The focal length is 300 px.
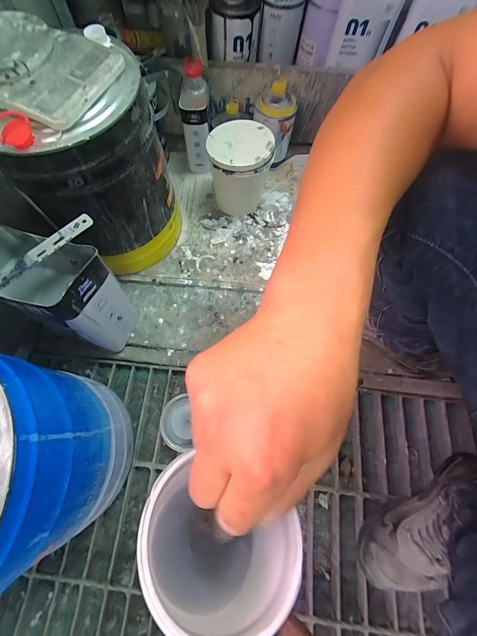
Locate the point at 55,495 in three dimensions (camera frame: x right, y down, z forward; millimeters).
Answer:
(-200, 191, 335)

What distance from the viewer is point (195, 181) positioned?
2.626 feet

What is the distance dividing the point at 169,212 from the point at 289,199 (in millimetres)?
345

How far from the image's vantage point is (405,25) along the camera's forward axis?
1.618ft

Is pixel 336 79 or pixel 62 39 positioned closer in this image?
pixel 62 39

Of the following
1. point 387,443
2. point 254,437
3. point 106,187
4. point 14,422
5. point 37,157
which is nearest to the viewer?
point 254,437

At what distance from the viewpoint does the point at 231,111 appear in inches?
27.76

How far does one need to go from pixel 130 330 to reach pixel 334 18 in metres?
0.83

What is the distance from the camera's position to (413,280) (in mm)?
337

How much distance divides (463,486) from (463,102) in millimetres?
501

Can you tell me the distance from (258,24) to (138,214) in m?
0.53

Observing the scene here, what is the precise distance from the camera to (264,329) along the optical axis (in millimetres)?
167

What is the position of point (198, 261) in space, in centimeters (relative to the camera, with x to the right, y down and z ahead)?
(-10.0, -14.1, 71.3)

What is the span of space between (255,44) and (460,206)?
2.261 ft

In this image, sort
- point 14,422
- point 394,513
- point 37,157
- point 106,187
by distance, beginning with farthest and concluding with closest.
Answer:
point 394,513, point 106,187, point 37,157, point 14,422

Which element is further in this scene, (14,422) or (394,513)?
(394,513)

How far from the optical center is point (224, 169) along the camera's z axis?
585 mm

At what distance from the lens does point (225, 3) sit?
577mm

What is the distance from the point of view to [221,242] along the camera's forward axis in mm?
730

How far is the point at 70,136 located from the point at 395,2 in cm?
58.2

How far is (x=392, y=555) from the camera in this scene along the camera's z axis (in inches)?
20.15

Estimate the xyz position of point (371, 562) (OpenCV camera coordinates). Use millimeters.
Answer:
(208, 382, 523)

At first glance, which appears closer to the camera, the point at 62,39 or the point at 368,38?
the point at 62,39
